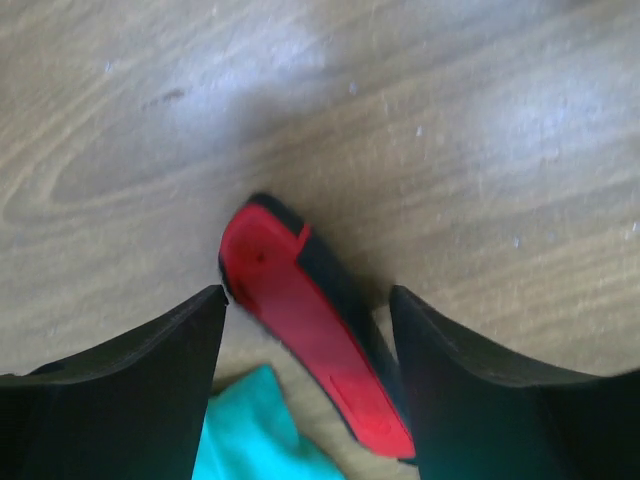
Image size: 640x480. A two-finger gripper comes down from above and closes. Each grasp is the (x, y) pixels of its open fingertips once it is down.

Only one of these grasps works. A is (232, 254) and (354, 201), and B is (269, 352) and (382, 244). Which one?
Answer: B

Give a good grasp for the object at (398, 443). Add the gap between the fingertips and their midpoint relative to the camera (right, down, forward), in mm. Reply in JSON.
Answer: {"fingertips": [[281, 350], [400, 297]], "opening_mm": 56, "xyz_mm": [6, 32, 156]}

